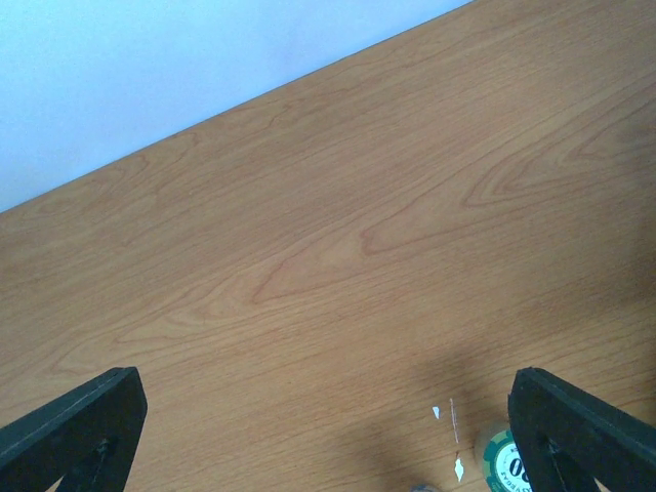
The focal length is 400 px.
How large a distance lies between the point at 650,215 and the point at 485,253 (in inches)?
4.85

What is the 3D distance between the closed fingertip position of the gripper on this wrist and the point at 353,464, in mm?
230

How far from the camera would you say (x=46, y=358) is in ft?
1.23

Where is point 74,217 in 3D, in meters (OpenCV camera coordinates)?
(-0.266, -0.032, 0.424)

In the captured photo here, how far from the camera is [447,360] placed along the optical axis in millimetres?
298

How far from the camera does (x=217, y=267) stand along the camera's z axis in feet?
1.20

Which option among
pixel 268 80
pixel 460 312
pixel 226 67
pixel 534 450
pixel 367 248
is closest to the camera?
pixel 534 450

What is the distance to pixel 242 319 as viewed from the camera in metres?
0.34

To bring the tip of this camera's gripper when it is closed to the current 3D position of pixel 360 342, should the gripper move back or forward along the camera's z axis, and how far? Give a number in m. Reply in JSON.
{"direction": "forward", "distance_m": 0.221}

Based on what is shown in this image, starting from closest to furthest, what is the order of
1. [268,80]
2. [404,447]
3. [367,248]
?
[404,447] < [367,248] < [268,80]

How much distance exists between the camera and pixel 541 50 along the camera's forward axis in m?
0.36

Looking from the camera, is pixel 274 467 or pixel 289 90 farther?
pixel 289 90

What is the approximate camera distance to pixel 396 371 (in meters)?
0.30

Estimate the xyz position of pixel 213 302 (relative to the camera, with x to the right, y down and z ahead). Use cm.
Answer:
(-9.8, 4.8, 35.5)

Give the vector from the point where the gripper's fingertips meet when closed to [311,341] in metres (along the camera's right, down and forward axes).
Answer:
(-0.011, 0.041, 0.229)

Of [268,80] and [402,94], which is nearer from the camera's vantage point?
[402,94]

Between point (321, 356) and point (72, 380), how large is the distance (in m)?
0.23

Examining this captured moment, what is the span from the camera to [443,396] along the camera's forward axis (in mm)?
290

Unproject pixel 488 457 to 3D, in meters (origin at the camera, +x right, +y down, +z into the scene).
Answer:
(0.089, 0.114, 0.216)

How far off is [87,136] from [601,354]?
48.6 centimetres

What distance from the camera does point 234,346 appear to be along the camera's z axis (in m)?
0.34

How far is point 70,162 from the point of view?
422 mm

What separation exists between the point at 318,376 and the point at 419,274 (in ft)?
0.38

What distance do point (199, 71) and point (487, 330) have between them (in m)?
0.34

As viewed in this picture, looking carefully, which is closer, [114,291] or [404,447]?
[404,447]

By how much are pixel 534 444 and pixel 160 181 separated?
40.8cm

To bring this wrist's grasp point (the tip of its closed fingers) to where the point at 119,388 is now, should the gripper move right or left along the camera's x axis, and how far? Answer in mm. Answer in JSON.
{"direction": "left", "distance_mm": 44}
